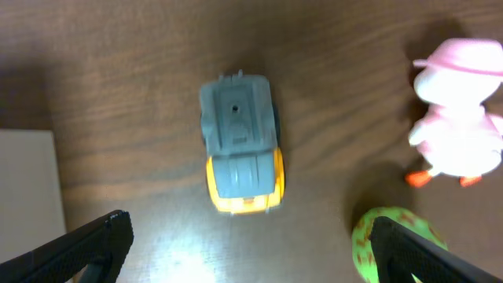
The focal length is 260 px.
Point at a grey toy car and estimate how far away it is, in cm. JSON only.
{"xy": [240, 123], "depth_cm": 16.2}
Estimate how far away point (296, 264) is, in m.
0.231
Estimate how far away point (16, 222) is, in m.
0.185
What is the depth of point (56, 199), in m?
0.223
